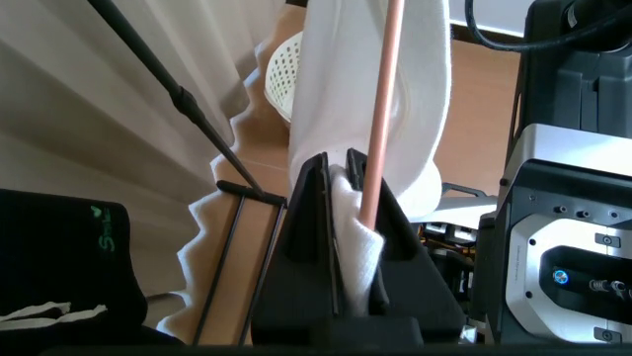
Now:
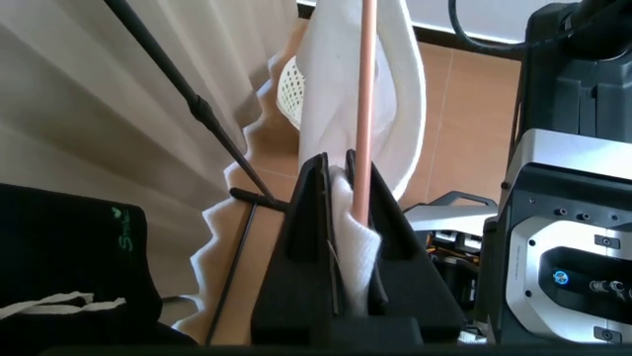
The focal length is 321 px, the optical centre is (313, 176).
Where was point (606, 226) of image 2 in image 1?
[606, 224]
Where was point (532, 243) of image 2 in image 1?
[533, 243]
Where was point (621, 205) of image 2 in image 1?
[621, 202]
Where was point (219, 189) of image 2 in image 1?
[206, 182]
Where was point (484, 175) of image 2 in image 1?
[476, 167]
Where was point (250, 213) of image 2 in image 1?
[238, 205]
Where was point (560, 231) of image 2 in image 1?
[560, 230]
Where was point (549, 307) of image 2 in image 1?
[549, 307]
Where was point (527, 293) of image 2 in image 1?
[528, 294]
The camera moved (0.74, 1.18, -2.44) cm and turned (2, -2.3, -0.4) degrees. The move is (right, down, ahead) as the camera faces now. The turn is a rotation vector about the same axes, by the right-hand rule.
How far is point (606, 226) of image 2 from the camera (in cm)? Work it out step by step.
Same point in image 1: (606, 224)
Lens distortion: small
Without the rotation = (606, 224) rotated by (-2, 2.3, 0.4) degrees = (632, 240)
Shift in x = 632 − 606 = 26 px
Pixels from centre = 632 − 313 = 319 px
Depth = (focal length × move right − pixels from centre × move ahead) ÷ shift = (321 × 0.74 − 319 × (-2.44)) ÷ 26 = (237.54 − (-778.36)) ÷ 26 = 1015.9 ÷ 26 = 39.1 cm
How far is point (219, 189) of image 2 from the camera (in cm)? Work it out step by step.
Same point in image 1: (206, 182)
Lens distortion: small
Without the rotation = (206, 182) rotated by (-2, 2.3, 0.4) degrees = (220, 192)
Shift in y = 192 − 189 = 3 px, too small to triangulate
Depth ≈ 124.5 cm
